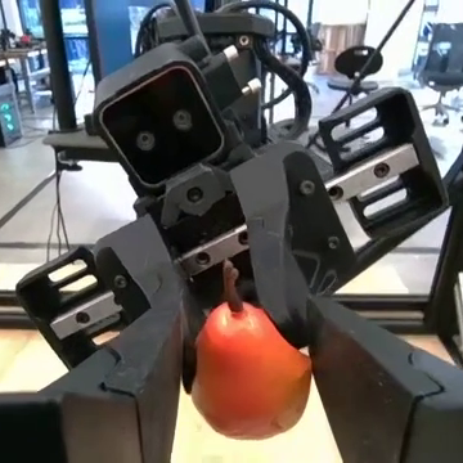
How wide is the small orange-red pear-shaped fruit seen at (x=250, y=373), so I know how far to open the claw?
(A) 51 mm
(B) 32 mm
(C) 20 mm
B
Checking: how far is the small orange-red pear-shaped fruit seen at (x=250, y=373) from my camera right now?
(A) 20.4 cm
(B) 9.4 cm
B
